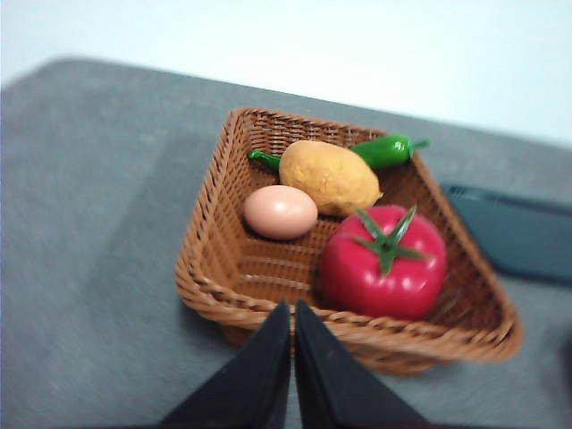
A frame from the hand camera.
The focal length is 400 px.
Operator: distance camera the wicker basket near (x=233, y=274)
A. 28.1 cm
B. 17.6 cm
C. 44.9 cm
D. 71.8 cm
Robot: A. 28.1 cm
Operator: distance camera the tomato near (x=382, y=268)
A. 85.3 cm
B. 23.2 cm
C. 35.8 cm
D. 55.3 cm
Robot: B. 23.2 cm
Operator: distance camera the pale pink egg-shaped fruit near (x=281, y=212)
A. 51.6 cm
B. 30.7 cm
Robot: B. 30.7 cm
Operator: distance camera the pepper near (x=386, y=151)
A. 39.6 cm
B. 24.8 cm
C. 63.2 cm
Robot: A. 39.6 cm
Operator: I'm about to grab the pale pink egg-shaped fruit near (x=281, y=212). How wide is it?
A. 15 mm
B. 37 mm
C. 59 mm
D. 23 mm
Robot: C. 59 mm
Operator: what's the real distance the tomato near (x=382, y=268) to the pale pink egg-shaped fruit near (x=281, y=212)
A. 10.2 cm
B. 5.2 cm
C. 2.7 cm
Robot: A. 10.2 cm
